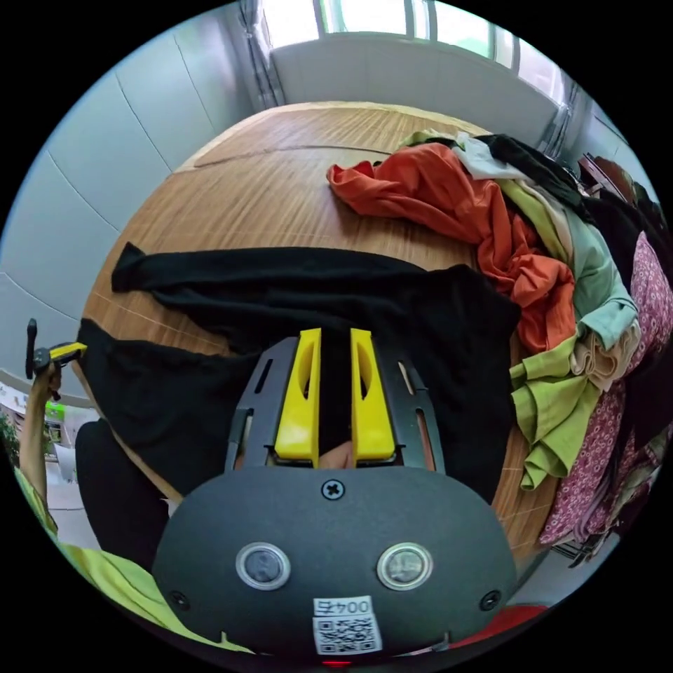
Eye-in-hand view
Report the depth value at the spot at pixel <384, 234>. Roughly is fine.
Roughly 335 mm.
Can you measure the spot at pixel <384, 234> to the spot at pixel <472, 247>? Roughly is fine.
Roughly 191 mm.
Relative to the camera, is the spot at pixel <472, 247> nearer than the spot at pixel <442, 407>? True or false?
False.
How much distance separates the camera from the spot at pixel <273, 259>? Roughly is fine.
Roughly 318 mm.
